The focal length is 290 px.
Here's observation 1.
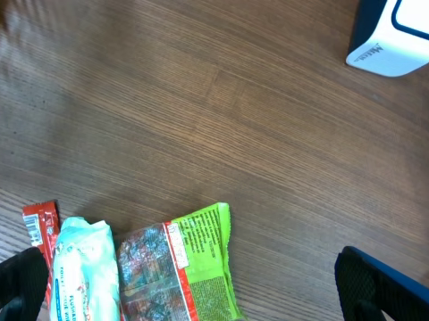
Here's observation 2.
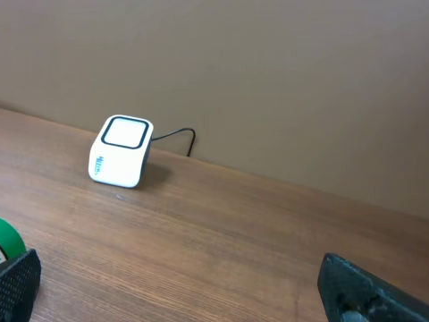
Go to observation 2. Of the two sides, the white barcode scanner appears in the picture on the left.
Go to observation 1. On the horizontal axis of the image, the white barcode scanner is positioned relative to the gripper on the right.
